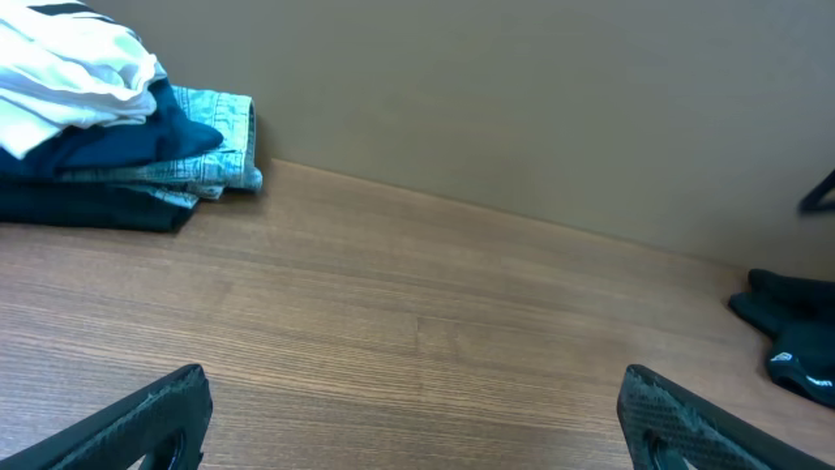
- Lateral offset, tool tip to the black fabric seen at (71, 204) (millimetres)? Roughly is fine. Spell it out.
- left: three hundred millimetres
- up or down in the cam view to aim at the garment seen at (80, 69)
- up
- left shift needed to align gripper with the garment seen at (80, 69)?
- yes
